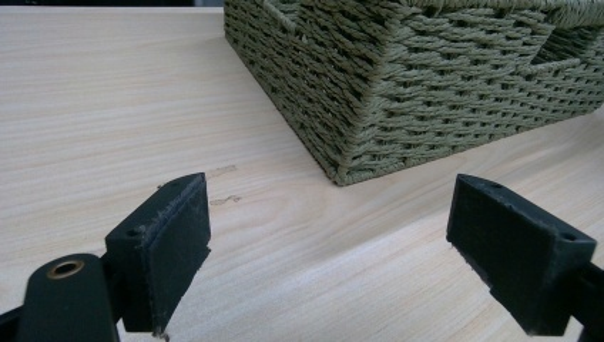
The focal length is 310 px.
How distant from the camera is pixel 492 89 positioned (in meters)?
0.23

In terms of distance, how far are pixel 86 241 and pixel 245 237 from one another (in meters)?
0.08

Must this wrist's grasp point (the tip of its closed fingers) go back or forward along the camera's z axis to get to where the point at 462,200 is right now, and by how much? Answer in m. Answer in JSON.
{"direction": "back", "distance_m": 0.020}

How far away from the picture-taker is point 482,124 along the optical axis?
26.1cm

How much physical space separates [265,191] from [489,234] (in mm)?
146

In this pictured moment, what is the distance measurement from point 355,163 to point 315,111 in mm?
47

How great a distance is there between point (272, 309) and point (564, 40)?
1.223 ft

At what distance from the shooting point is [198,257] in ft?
0.30

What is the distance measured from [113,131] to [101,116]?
0.073 ft

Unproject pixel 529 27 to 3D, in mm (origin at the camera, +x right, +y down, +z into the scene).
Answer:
(150, -95, 203)

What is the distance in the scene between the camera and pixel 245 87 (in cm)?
29.2

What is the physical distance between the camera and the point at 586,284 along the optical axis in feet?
0.21

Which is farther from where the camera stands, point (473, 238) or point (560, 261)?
point (473, 238)

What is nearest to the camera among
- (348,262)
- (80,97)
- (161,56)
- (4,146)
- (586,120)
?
(348,262)

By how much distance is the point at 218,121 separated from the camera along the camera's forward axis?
0.822 ft

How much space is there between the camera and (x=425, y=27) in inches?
6.34

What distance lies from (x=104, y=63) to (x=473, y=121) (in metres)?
0.33

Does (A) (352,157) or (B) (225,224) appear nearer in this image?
(B) (225,224)

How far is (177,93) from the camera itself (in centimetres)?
27.0

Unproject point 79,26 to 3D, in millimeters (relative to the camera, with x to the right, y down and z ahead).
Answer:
(-236, -153, 324)

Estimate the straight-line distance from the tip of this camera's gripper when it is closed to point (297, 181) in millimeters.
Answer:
106

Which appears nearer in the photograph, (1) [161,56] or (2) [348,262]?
(2) [348,262]

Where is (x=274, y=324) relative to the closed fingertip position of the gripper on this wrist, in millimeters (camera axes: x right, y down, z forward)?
(-23, 67, 37)

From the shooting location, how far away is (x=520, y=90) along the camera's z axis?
0.834ft

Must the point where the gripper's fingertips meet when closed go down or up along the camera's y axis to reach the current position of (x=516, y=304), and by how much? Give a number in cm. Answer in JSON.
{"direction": "down", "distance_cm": 2.5}

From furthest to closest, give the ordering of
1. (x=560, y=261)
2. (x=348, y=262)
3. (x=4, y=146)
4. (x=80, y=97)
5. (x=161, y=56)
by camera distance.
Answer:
(x=161, y=56) → (x=80, y=97) → (x=4, y=146) → (x=348, y=262) → (x=560, y=261)

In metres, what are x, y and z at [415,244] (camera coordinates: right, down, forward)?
(0.072, 0.047, 0.196)
